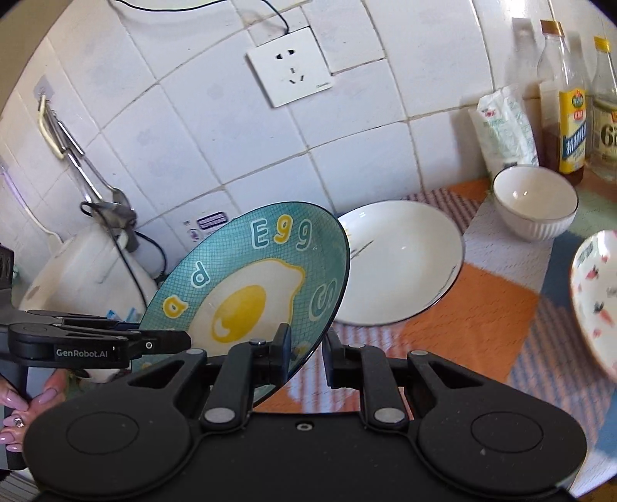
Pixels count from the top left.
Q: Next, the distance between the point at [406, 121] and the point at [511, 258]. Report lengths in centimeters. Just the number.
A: 23.2
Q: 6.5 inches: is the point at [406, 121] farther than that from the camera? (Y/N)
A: Y
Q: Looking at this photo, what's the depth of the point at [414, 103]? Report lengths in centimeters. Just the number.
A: 32.5
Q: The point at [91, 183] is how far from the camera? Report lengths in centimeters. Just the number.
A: 42.6
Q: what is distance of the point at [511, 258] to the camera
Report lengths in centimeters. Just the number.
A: 27.1
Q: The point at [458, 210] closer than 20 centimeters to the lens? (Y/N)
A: N
